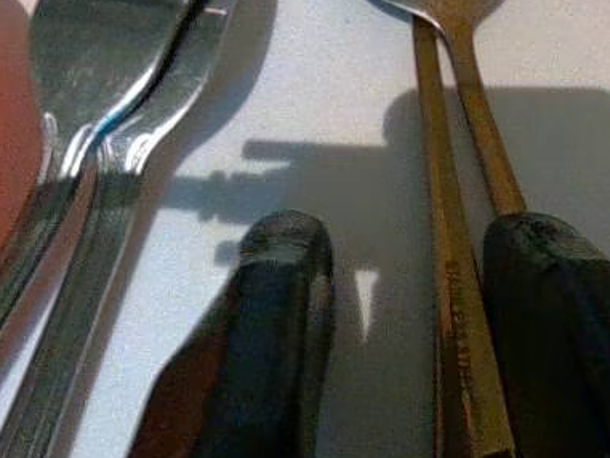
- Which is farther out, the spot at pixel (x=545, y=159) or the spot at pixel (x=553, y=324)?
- The spot at pixel (x=545, y=159).
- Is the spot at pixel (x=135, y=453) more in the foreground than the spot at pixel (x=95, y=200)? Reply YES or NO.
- YES.
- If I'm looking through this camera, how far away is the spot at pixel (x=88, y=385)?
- 3.9 inches.
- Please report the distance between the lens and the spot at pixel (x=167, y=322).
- 4.1 inches.
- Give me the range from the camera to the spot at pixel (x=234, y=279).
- 3.6 inches.
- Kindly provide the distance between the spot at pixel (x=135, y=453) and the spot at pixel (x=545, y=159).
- 3.1 inches.
